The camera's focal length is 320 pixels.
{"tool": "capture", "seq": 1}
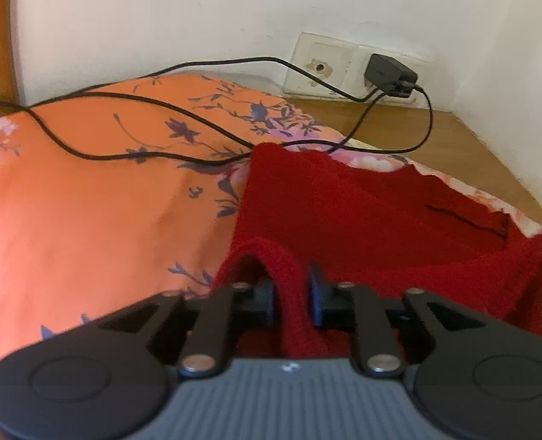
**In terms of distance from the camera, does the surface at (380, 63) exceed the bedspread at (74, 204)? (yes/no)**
yes

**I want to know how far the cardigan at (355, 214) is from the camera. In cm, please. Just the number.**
24.1

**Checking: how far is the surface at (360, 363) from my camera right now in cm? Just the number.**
6.1

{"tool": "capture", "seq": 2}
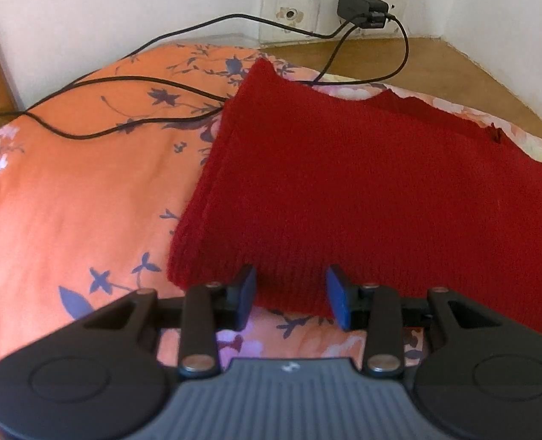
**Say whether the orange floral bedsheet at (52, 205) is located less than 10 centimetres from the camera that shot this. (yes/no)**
no

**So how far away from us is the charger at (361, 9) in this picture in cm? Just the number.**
34.8

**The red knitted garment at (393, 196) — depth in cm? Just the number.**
22.1

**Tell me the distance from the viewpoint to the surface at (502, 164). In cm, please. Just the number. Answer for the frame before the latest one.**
50.5

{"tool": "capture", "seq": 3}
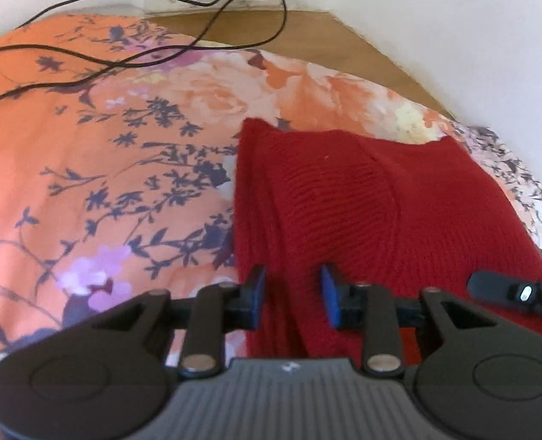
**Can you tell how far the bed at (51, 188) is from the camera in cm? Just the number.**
19.6

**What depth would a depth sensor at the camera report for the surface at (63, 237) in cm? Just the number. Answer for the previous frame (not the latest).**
21.1

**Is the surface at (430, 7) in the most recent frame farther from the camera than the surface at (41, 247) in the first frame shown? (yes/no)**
yes

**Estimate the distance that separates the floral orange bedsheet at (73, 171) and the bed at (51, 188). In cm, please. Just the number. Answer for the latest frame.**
2.3

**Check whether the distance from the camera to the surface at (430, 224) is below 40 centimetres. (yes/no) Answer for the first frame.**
yes

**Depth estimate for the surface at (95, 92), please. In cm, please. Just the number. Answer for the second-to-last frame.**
28.8

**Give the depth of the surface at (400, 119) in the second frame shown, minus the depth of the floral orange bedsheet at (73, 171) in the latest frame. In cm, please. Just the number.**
7.2

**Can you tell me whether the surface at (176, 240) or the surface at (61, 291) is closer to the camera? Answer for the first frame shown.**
surface at (61, 291)

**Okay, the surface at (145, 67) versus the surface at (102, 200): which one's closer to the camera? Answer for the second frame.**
surface at (102, 200)

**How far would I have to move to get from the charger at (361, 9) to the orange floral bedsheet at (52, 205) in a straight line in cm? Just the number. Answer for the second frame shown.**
43.2

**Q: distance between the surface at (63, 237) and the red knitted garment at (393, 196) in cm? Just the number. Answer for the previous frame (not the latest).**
25.6

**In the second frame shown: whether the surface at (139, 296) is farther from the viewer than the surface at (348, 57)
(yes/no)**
no

